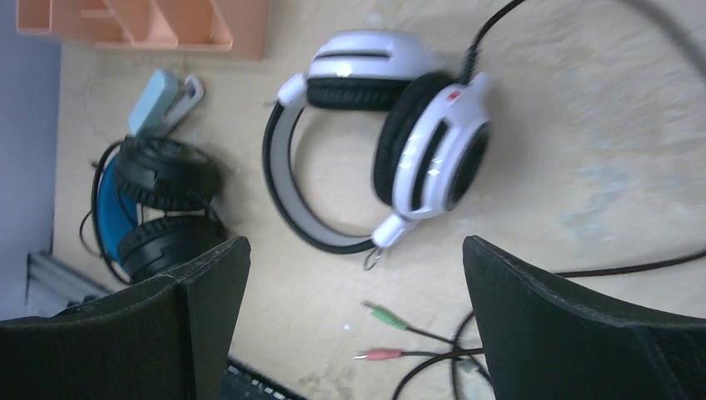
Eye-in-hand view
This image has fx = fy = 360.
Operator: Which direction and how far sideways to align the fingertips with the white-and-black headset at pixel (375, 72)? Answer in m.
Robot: Right: 0.012 m.
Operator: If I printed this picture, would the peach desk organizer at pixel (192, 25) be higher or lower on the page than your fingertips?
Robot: Higher.
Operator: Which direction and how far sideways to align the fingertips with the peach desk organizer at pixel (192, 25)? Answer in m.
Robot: Left: 0.183 m.
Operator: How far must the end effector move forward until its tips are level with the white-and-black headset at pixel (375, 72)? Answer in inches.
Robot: 5.2 in.
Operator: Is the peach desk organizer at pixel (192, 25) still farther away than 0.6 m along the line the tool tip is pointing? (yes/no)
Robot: No.
